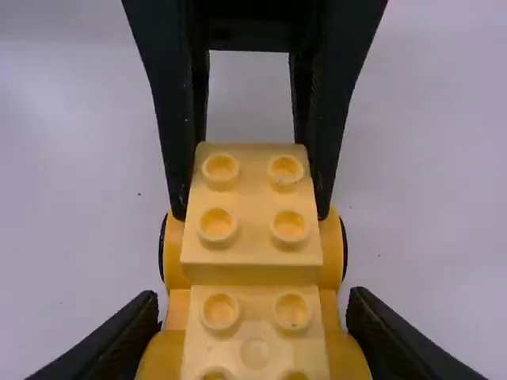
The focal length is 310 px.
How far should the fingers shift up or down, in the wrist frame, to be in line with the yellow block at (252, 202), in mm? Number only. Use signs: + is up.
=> 36
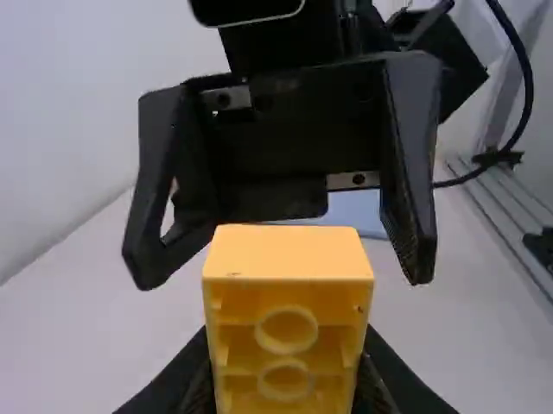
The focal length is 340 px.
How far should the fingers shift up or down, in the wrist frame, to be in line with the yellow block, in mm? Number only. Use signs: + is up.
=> 30
